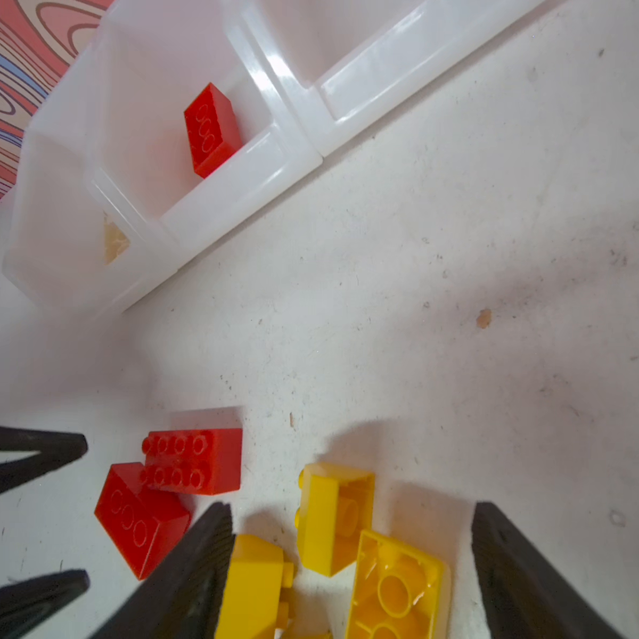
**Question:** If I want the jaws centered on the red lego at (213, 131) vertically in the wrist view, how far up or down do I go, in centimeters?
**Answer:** 8.4 centimetres up.

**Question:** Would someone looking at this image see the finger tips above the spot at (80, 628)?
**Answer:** Yes.

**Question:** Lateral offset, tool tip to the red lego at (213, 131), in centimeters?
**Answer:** 9.0 centimetres left.

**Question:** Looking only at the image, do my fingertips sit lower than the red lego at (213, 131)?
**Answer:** Yes.

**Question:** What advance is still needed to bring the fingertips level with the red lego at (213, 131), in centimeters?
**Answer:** 22.0 centimetres.

